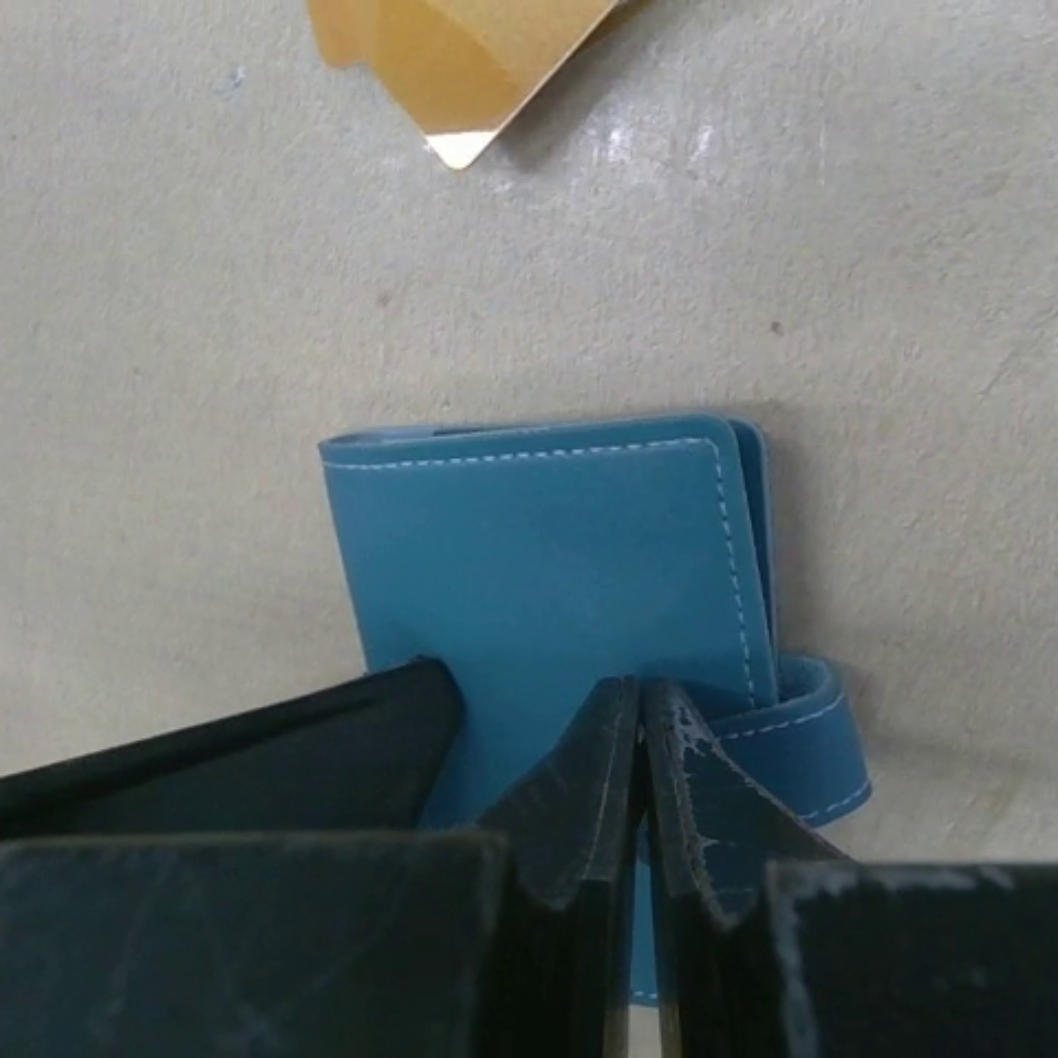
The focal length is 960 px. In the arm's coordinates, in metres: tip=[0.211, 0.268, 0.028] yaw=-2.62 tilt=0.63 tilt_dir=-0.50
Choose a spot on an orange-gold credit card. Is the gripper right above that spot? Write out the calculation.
Orange-gold credit card: pixel (461, 56)
Where the gripper would land: (688, 661)
Offset right in the picture ≈ -0.029 m
Offset up in the picture ≈ 0.095 m
Picture right, in the arm's axes = (cos(yaw), sin(yaw)) = (cos(-2.62), sin(-2.62)) = (-0.867, -0.498)
Picture up, in the arm's axes = (-sin(yaw), cos(yaw)) = (0.498, -0.867)
Move = offset right · picture right + offset up · picture up = -0.029 · (-0.867, -0.498) + 0.095 · (0.498, -0.867) = (0.072, -0.068) m
New position = tip + move = (0.211, 0.268) + (0.072, -0.068) = (0.283, 0.200) m
Length of the move = √(0.072² + (-0.068)²) = 0.099 m
Lined up (within 0.02 m)? 0.099 ≥ 0.02, so no
